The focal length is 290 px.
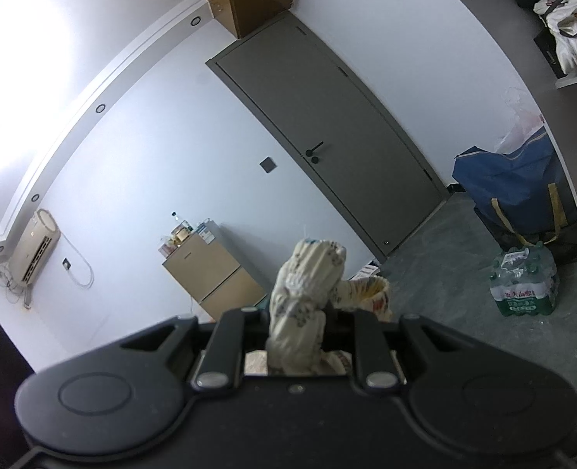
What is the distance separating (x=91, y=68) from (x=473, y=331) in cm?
303.5

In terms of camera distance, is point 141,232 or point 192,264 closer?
point 192,264

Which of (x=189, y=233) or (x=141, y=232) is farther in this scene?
(x=141, y=232)

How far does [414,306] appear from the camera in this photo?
1.412 m

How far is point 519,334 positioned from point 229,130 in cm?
213.1

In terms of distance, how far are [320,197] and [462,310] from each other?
1275 mm

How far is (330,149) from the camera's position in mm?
2006

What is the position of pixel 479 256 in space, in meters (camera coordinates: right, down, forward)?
(1.015, 0.120, 1.279)

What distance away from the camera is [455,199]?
1.964 m

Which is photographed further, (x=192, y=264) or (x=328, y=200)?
(x=328, y=200)

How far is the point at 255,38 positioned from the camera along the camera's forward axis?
75.09 inches

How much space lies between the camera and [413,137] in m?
1.960

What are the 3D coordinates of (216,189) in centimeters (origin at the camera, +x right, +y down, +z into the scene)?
(-53.1, -32.9, 205.0)

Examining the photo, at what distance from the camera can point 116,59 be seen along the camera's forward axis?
167.6cm

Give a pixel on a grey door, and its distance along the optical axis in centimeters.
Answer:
(327, 131), 199.1 centimeters

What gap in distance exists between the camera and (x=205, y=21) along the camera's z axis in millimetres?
1847

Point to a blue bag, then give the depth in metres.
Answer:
(513,193), 0.725 metres

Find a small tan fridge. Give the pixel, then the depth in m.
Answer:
(214,275), 1.698 m

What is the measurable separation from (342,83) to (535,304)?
1936 millimetres

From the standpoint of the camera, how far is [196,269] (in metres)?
1.690
